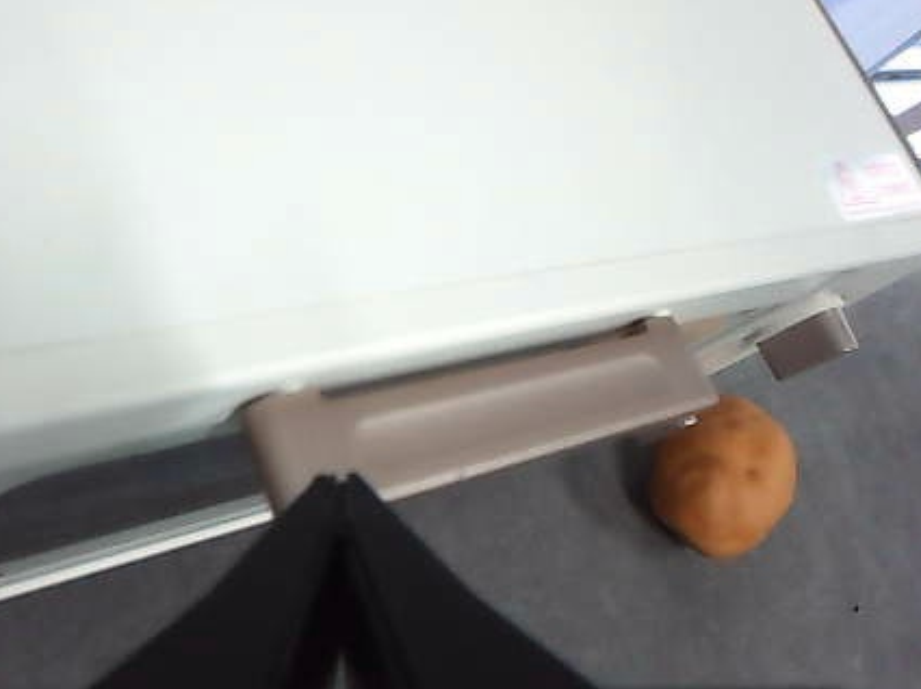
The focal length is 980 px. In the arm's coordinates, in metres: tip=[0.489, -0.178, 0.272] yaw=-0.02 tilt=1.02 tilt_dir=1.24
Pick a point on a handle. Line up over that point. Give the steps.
Handle: pixel (484, 412)
Where the gripper would land: (218, 636)
Error right in the image ≈ 0.064 m
Error up in the image ≈ 0.060 m
Image right, in the arm's axes = (cos(yaw), sin(yaw)) = (cos(-0.02), sin(-0.02)) = (1.000, -0.020)
Image up, in the arm's axes = (-sin(yaw), cos(yaw)) = (0.020, 1.000)
Move = error right × image right + error up × image up = 0.064 × (1.000, -0.020) + 0.060 × (0.020, 1.000) = (0.065, 0.059) m
Target = tip + move = (0.489, -0.178) + (0.065, 0.059) = (0.554, -0.119) m
Distance to move = √(0.065² + 0.059²) = 0.088 m
Lined up already (within 0.02 m)? 0.088 ≥ 0.02, so no
